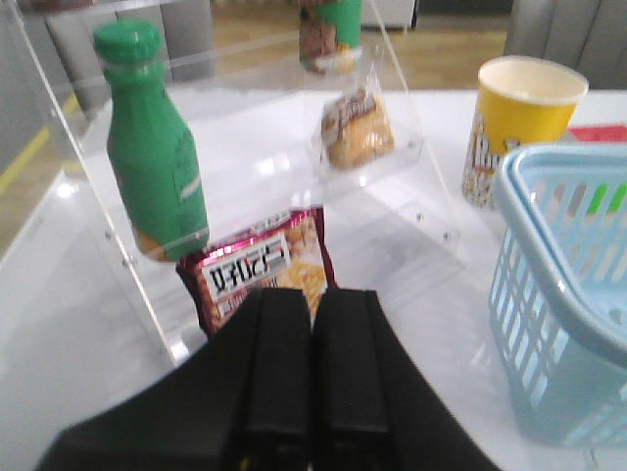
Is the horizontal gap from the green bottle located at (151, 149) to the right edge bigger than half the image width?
Yes.
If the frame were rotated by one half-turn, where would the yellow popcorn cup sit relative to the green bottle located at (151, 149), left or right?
Left.
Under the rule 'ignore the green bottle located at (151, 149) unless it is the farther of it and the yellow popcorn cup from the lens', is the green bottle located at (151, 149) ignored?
Yes.
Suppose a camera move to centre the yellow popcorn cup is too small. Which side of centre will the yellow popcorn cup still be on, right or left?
Right.
